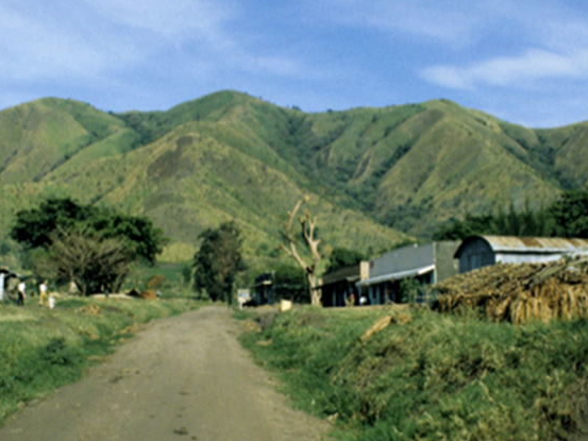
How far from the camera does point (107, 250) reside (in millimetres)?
53619

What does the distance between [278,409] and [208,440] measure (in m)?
2.74

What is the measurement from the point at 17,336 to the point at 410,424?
11.1m

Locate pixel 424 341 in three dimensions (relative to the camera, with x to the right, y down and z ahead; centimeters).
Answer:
(212, 196, 1176)

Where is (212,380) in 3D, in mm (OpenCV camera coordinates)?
(-1668, 3291, 15219)

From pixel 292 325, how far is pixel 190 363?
24.8 feet

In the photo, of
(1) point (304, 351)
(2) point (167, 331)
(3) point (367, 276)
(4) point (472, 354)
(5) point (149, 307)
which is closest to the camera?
(4) point (472, 354)

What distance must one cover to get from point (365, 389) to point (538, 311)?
3.27 m

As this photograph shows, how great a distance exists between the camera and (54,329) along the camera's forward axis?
21328 millimetres

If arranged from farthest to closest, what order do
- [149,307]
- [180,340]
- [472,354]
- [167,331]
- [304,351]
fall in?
1. [149,307]
2. [167,331]
3. [180,340]
4. [304,351]
5. [472,354]

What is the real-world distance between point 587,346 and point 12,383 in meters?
9.56

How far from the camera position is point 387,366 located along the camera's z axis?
1236cm

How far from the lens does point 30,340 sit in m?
17.1

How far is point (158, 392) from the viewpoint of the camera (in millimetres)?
13513

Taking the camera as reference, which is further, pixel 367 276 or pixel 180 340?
pixel 367 276

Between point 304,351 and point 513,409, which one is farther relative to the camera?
point 304,351

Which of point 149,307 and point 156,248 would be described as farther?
point 156,248

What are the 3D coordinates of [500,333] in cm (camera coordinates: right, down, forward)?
(309, 169, 1082)

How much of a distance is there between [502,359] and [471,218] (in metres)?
67.5

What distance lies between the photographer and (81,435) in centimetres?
999

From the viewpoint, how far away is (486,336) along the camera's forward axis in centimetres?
1083

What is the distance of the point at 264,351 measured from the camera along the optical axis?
2209 centimetres

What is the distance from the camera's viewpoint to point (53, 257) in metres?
52.9
